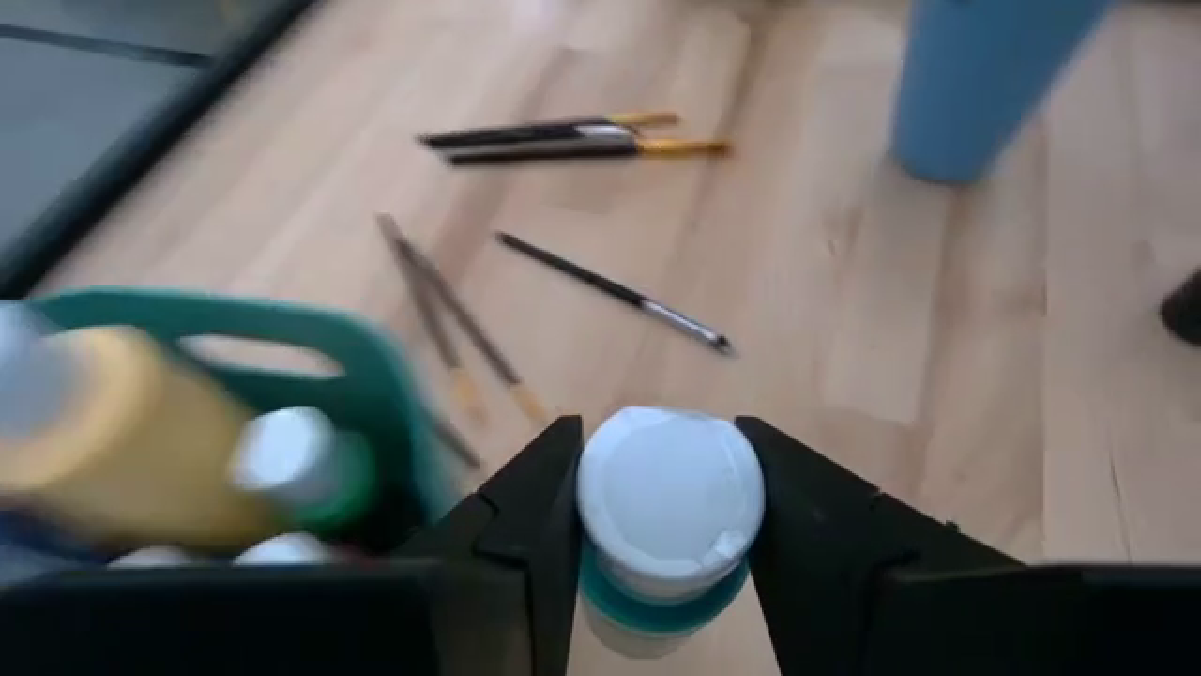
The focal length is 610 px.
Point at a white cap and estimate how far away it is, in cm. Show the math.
Location: (668, 479)
Opposite edges: (669, 410), (669, 599)
Apparent span = 599 - 410 = 189 px
Actual span ~ 2.7 cm
Distance from the camera = focal length * actual span / apparent span = 610 * 2.7 / 189 = 8.7 cm
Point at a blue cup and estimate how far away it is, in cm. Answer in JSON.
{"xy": [989, 47], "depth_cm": 26.4}
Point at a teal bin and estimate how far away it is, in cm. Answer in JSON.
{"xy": [368, 397], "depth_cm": 22.3}
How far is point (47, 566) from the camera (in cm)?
17.7
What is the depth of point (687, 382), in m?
0.297
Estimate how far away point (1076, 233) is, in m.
0.313
